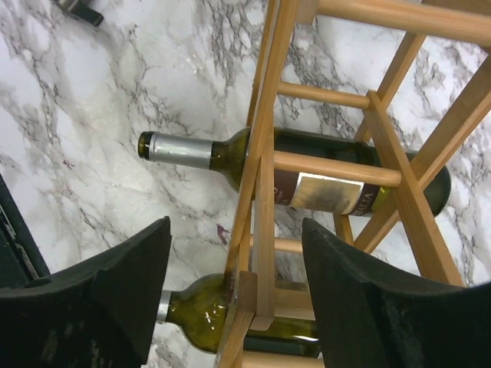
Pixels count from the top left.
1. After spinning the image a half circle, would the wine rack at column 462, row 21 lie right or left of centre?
left
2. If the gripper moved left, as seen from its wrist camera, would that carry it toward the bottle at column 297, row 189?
no
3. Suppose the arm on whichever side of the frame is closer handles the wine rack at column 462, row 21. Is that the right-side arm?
yes
